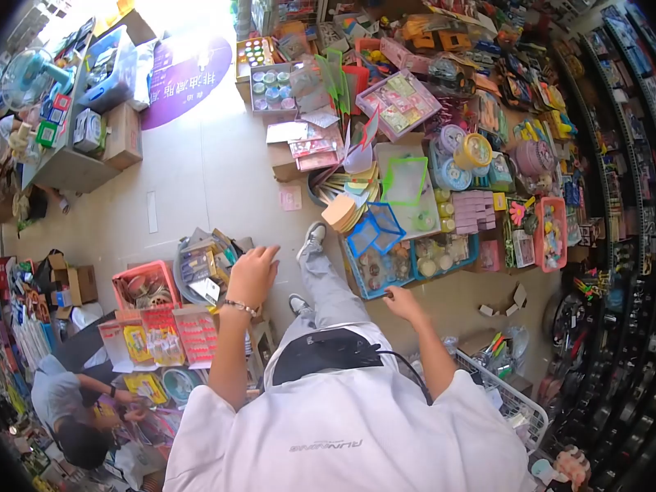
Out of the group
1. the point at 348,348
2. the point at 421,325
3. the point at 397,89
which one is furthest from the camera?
the point at 397,89

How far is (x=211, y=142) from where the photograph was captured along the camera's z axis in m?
1.333

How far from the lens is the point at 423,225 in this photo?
1.057 m

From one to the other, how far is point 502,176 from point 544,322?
181.4 cm

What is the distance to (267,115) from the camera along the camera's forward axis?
109.9cm

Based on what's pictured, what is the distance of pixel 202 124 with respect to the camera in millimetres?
1321

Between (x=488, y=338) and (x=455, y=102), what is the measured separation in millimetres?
1691

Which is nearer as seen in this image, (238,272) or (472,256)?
(238,272)

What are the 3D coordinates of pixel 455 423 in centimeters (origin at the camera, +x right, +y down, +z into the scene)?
(17.3, 24.3, 24.7)

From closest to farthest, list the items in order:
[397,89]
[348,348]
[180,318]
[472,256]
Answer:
[348,348]
[397,89]
[180,318]
[472,256]

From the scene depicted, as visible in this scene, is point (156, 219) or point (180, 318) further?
point (156, 219)

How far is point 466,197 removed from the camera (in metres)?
1.024

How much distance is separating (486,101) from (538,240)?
851 mm

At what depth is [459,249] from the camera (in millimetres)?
1274

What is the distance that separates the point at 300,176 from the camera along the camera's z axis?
1.412 m

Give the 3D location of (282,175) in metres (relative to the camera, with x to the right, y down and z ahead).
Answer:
(-0.259, -0.403, 1.397)

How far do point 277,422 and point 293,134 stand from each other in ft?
3.702

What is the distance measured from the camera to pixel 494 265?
1.264 m

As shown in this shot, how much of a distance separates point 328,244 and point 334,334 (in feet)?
3.048

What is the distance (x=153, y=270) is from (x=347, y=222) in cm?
101.9

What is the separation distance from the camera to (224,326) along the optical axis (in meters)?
0.403

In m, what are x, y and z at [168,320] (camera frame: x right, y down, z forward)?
(-0.720, 0.336, 0.942)

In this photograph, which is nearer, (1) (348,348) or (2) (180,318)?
(1) (348,348)
